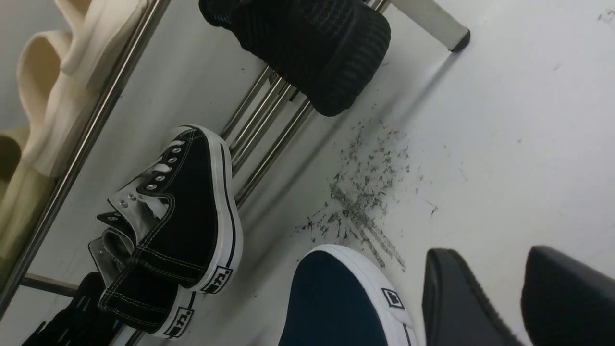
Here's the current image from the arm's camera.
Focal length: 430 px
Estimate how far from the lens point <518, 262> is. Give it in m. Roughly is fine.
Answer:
0.25 m.
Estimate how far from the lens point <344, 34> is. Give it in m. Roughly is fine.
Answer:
0.34 m.
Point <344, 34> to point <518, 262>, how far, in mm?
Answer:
205 mm.
